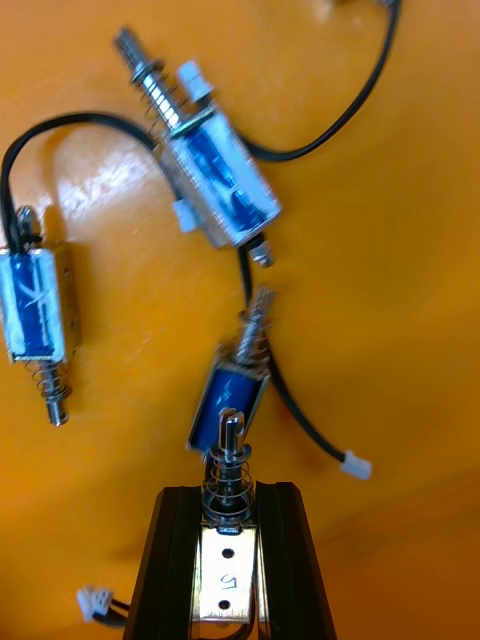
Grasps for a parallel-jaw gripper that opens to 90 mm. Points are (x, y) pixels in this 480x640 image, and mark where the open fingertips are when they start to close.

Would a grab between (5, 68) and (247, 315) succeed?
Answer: No

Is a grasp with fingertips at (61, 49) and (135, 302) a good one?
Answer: No

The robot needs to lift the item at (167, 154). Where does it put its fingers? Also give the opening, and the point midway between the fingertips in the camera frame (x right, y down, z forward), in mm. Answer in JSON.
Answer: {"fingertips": [[117, 201], [267, 98]], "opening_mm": 45, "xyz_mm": [-10, -40, 98]}

